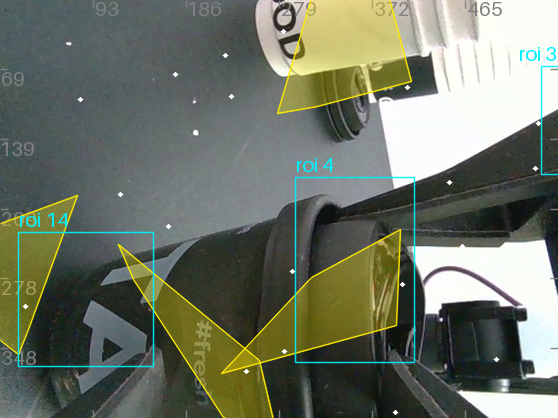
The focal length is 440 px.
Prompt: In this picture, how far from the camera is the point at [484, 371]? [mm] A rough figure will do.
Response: 408mm.

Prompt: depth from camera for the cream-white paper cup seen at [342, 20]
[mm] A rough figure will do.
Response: 292mm.

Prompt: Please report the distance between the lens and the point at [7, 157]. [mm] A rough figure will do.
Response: 139mm.

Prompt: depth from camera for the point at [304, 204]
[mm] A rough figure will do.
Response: 112mm.

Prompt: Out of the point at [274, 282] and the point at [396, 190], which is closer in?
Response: The point at [274, 282].

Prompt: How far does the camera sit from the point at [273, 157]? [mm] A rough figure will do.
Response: 316mm.

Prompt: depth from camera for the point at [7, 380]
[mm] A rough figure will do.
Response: 128mm.

